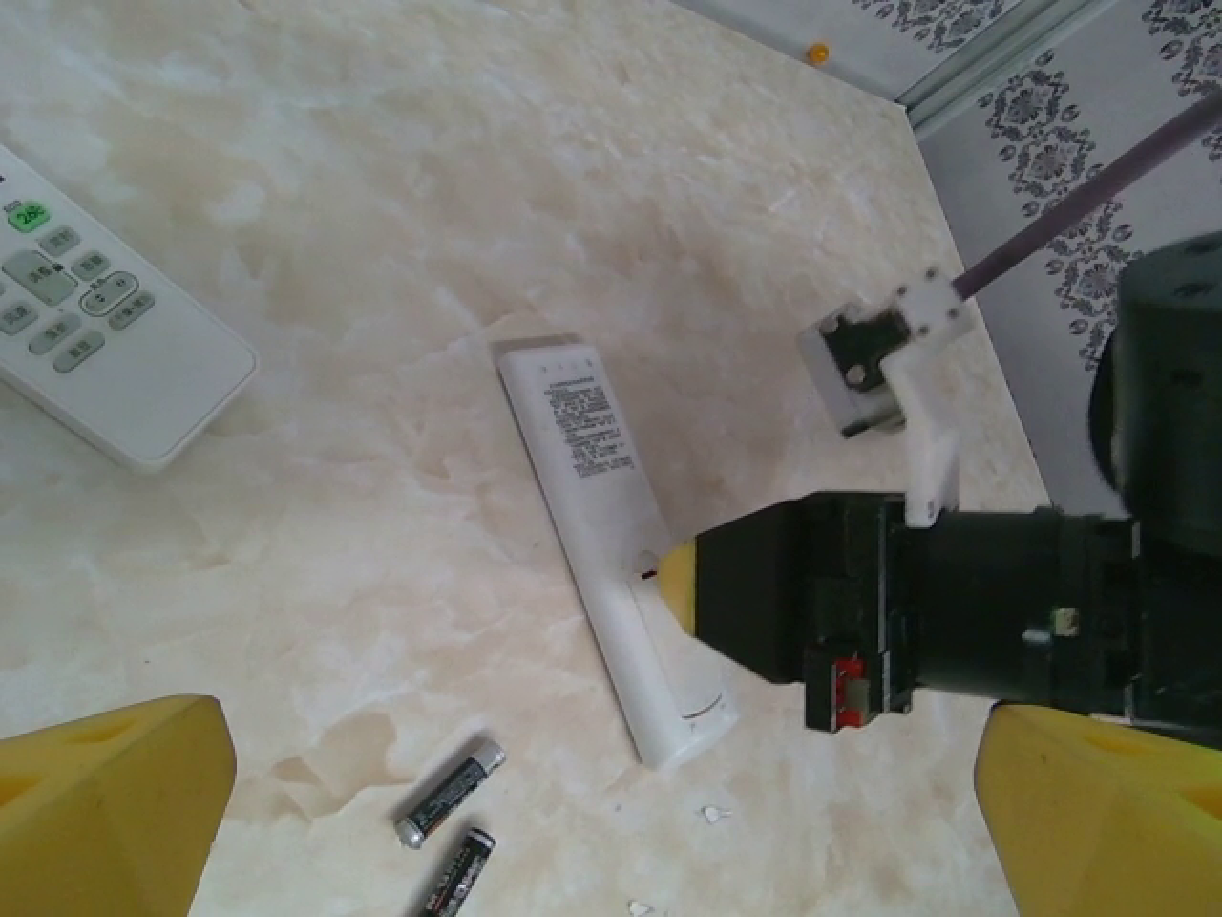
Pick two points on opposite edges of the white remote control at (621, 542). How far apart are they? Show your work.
Actual size ≈ 4.5 cm
Edge pixels: (568, 562), (665, 526)
Size in pixels = √((665 - 568)² + (562 - 526)²) = 103 px
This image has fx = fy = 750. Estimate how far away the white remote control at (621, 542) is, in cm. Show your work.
Depth = focal length · actual size / size in pixels = 750 · 4.5 / 103 = 32.8 cm
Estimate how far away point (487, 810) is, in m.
0.263
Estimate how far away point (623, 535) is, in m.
0.319
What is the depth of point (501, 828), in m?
0.264
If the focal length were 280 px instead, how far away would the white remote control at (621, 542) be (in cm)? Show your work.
Depth = focal length · actual size / size in pixels = 280 · 4.5 / 103 = 12.2 cm
